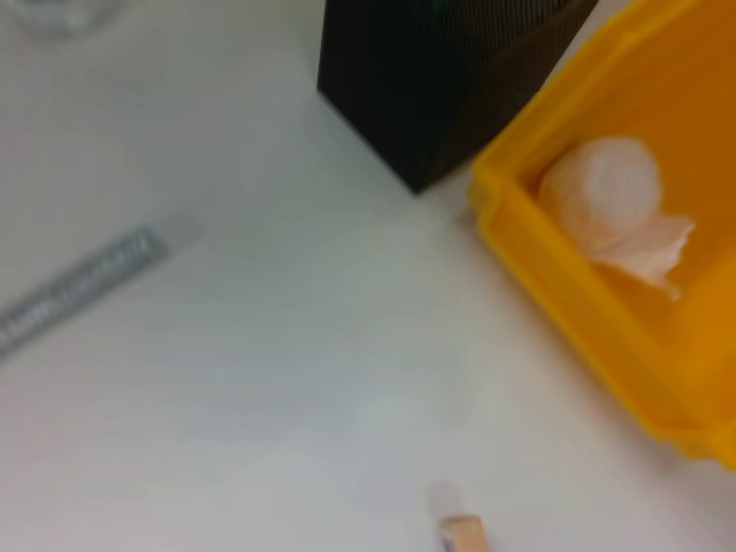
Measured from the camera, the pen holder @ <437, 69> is 24.0cm away.
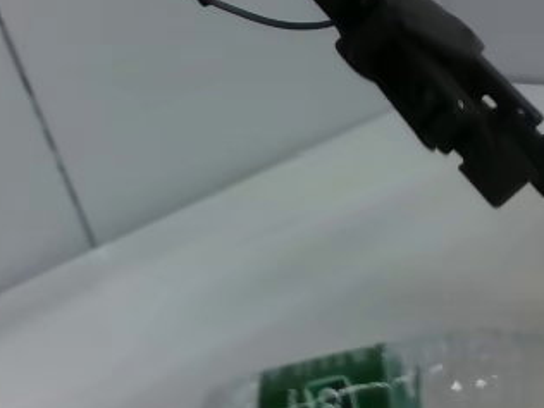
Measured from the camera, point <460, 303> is 58.0cm away.
